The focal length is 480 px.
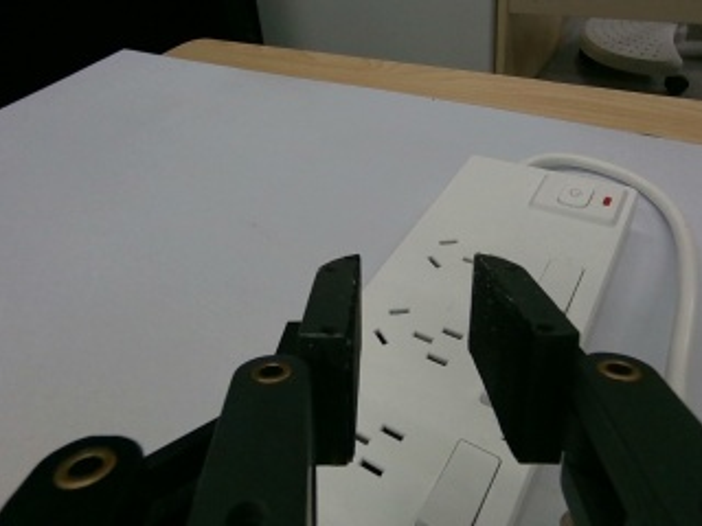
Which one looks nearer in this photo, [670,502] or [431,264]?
[670,502]

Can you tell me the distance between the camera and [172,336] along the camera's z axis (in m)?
0.231

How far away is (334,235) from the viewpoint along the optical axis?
264 mm

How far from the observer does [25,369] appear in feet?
0.760

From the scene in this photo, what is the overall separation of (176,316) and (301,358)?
0.183 metres

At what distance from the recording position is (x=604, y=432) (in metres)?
0.057

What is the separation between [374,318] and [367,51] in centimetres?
147.1

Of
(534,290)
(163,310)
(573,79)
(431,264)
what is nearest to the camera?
(534,290)

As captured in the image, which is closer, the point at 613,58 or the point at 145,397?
the point at 145,397

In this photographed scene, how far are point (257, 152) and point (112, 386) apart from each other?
190mm

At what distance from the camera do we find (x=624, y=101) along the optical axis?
0.347 m

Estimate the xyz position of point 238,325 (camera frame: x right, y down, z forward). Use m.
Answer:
(-0.053, 0.030, 0.229)

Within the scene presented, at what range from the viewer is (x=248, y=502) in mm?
48

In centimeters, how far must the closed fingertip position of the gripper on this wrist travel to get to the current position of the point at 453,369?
6.3

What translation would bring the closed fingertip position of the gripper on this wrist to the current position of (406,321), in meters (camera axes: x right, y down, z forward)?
(0.007, 0.016, 0.070)

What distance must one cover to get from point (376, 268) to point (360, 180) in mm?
78

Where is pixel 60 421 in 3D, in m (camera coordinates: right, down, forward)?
(-0.122, 0.067, 0.206)

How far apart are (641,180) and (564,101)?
5.59 inches

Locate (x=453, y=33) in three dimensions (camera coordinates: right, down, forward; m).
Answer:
(0.288, -0.645, 1.323)

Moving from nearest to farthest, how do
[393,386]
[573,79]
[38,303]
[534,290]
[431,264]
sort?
[534,290]
[393,386]
[431,264]
[38,303]
[573,79]

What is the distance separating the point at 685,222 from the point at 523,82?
21.7 centimetres

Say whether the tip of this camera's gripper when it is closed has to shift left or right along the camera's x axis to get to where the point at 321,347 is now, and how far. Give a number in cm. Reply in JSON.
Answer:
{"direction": "left", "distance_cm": 1.9}

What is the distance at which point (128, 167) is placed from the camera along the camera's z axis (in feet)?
1.179

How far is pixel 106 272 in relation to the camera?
27.4 cm

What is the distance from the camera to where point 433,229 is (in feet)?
0.715

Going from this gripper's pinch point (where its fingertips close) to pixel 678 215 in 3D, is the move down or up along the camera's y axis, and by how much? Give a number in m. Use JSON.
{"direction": "up", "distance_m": 0.029}

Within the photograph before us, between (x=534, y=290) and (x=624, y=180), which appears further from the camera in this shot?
(x=624, y=180)
